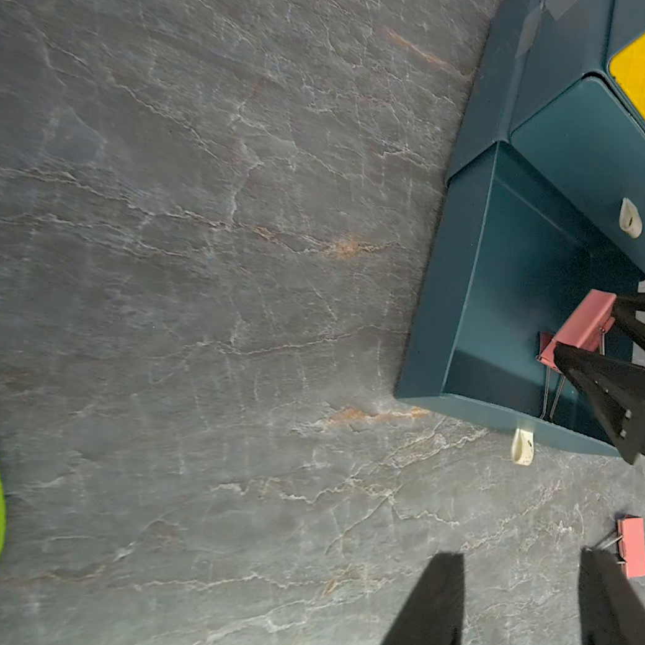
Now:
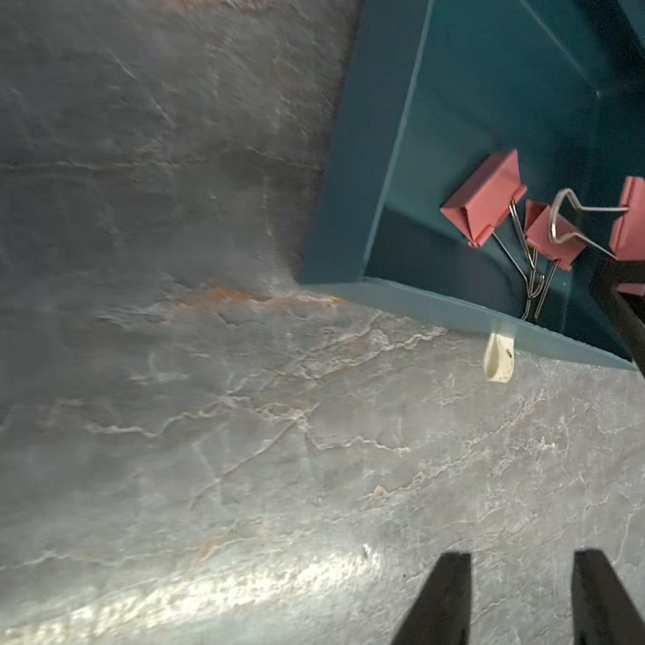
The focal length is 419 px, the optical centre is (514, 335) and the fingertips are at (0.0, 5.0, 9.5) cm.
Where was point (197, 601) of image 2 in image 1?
[323, 621]
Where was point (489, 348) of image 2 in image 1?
[515, 440]
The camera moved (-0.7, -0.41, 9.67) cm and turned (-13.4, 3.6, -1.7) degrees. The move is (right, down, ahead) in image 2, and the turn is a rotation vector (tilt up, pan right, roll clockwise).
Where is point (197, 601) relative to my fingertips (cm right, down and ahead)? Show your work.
Same point in image 1: (323, 621)
Lens distortion: small
Without the rotation = (323, 621) rotated by (13.4, -3.6, 1.7) degrees = (309, 496)
Disparity in x = 309 - 197 = 112 px
Pixels from centre = 309 - 514 = -205 px
Depth = (focal length * move right - pixels from centre * move ahead) / disparity = (419 * (-0.7) - (-205) * 9.67) / 112 = (-293.3 - (-1982.35)) / 112 = 1689.05 / 112 = 15.1 cm
Right of the camera ~ -11.5 cm
Down from the camera ~ 9.0 cm
From the fingertips = (right, down, depth) - fingertips = (-11.5, 9.0, 15.1) - (0.0, 5.0, 9.5) = (-11.5, 4.0, 5.6) cm
Between the fingers? no
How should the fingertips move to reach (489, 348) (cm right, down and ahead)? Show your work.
Same point in image 1: (515, 440)
Lens distortion: small
Without the rotation = (515, 440) rotated by (13.4, -3.6, 1.7) degrees = (487, 340)
Disparity in y = 340 - 348 = -8 px, too small to triangulate
Depth by eye ~ 21.2 cm
Right of the camera = (x - centre x) * depth / focal length = (489 - 514) * 21.2 / 419 = -1.3 cm
Down from the camera = (y - centre y) * depth / focal length = (348 - 335) * 21.2 / 419 = 0.7 cm
From the fingertips = (right, down, depth) - fingertips = (-1.3, 0.7, 21.2) - (0.0, 5.0, 9.5) = (-1.3, -4.3, 11.7) cm
Between the fingers? no
